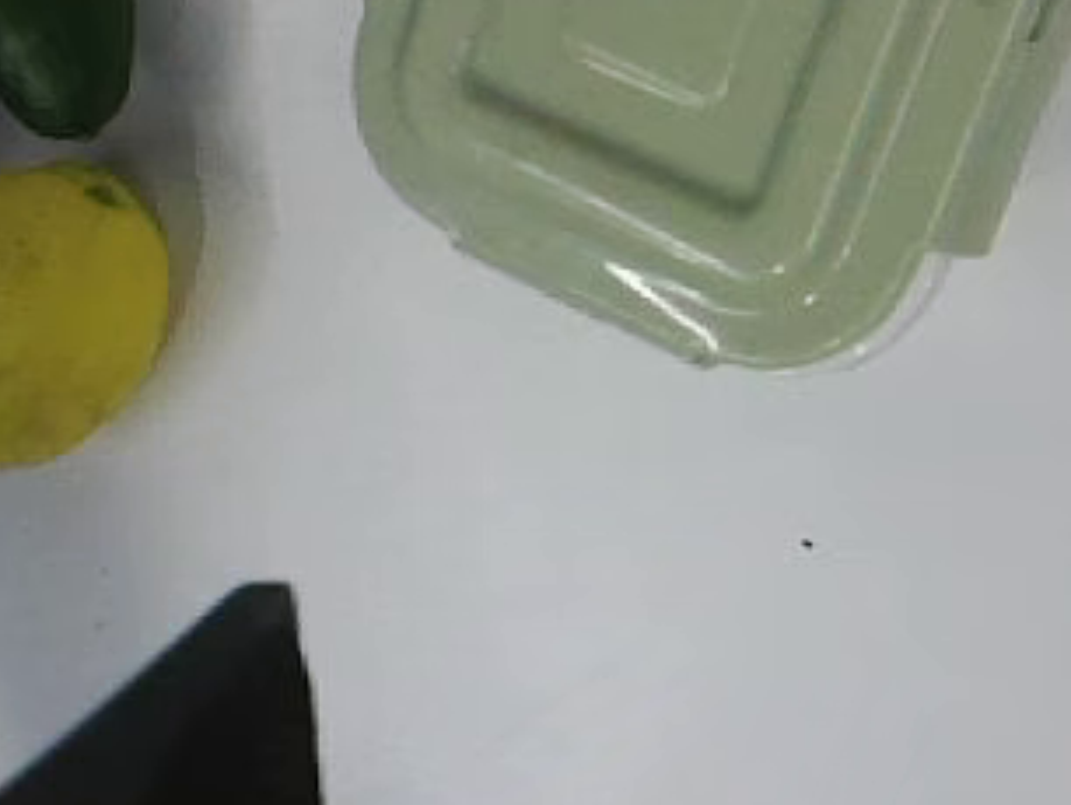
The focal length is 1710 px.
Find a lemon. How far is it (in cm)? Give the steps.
Pixel: (33, 295)
Endpoints: (28, 173), (28, 463)
Span in the image = 463 - 173 = 290 px
Real span ≈ 5.8 cm
Depth = focal length · real span / span in the image = 1710 · 5.8 / 290 = 34.2 cm
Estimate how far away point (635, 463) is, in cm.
32.8
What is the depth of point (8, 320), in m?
0.325
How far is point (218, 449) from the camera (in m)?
0.364
